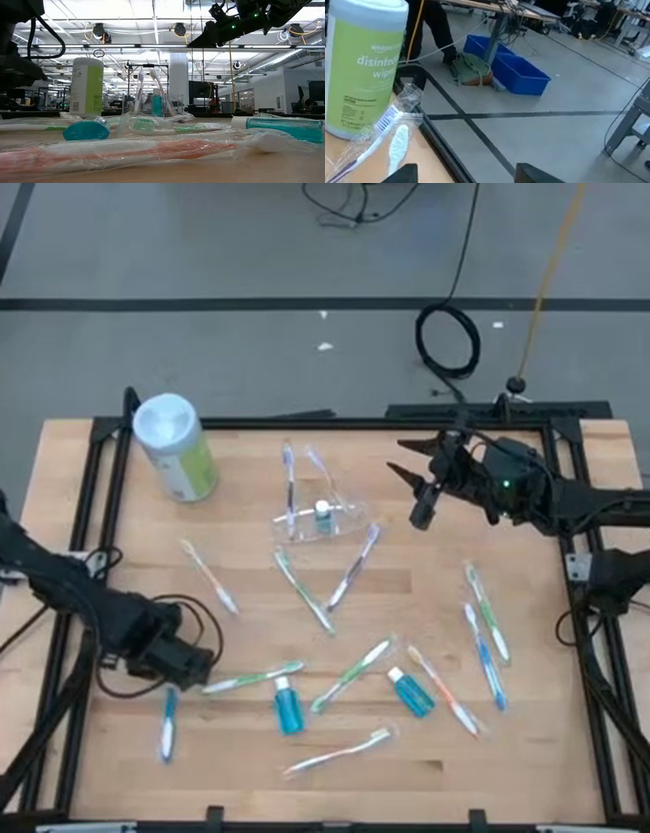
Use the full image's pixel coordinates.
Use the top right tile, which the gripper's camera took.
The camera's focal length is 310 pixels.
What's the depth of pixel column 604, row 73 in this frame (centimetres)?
Close to 496.6 centimetres.

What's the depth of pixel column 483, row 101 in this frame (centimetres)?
Close to 276.9 centimetres.

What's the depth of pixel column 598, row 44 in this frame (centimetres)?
Close to 623.3 centimetres.

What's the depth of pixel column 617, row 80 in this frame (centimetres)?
Close to 482.1 centimetres.

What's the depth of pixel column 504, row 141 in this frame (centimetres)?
Close to 229.0 centimetres.

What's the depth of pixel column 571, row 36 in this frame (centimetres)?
Close to 618.5 centimetres.

